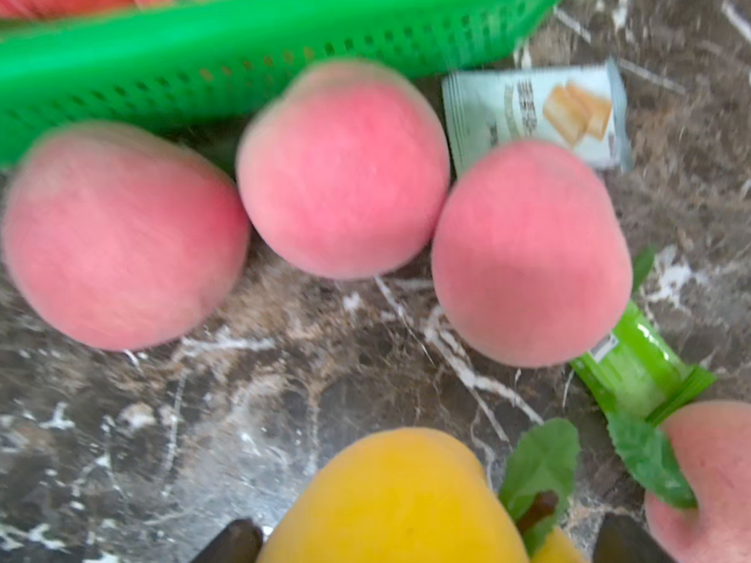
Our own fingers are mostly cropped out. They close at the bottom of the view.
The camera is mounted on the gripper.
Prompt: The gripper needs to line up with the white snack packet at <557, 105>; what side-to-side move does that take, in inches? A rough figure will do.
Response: 2 in to the right.

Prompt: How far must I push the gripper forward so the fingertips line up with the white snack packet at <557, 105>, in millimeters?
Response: About 156 mm.

